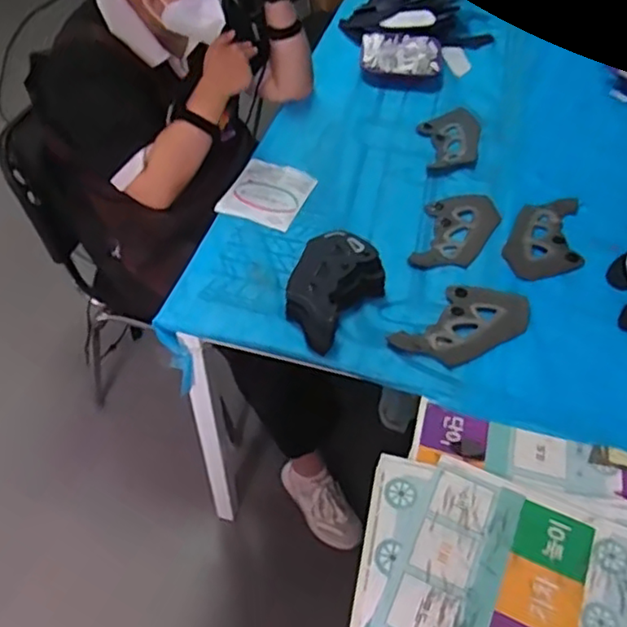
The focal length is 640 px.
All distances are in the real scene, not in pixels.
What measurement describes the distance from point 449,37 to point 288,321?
101.0cm

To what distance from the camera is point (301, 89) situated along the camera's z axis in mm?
1352

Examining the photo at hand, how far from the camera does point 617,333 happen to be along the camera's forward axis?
3.107 feet

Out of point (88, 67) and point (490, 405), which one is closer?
point (490, 405)

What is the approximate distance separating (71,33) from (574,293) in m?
0.990

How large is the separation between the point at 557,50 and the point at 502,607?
4.068 ft

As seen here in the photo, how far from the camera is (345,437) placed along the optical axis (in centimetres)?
159.7

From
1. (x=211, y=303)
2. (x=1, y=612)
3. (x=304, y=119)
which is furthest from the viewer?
(x=1, y=612)

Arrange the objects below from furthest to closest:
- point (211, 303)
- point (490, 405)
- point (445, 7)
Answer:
point (445, 7)
point (211, 303)
point (490, 405)

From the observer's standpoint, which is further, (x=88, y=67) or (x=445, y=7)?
(x=445, y=7)

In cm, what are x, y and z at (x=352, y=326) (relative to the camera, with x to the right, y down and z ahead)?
(5.9, 2.0, 94.3)

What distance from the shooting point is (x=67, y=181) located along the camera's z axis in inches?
50.34

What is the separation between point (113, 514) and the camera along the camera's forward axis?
2020mm

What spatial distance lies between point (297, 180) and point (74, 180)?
46.1 centimetres

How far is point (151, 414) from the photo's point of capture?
2.016m

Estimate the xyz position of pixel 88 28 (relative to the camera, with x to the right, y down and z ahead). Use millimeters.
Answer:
(-402, -510, 1136)

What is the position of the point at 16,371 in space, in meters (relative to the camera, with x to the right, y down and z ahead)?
(-0.855, 0.168, 1.833)

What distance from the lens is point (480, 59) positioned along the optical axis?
1484 millimetres

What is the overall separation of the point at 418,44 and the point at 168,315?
0.924 meters

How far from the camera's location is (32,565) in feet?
6.146

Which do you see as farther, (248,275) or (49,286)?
(49,286)

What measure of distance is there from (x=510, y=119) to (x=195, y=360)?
32.06 inches

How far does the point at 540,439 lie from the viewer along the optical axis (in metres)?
0.833
